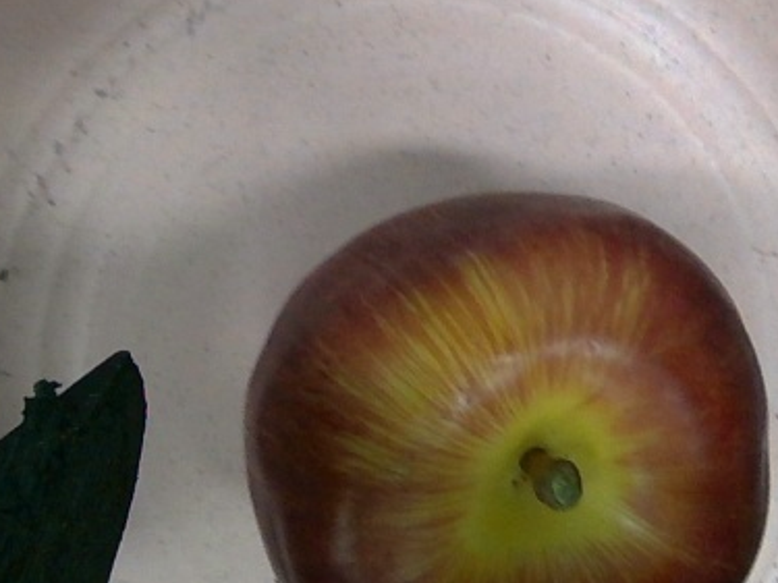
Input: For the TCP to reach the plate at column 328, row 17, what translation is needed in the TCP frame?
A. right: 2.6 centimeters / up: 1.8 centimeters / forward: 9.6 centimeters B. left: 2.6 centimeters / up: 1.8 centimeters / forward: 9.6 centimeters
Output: B
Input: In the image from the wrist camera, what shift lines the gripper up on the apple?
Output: Right: 0.3 centimeters / down: 0.7 centimeters
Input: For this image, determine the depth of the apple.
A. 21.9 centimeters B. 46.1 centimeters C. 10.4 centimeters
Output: C
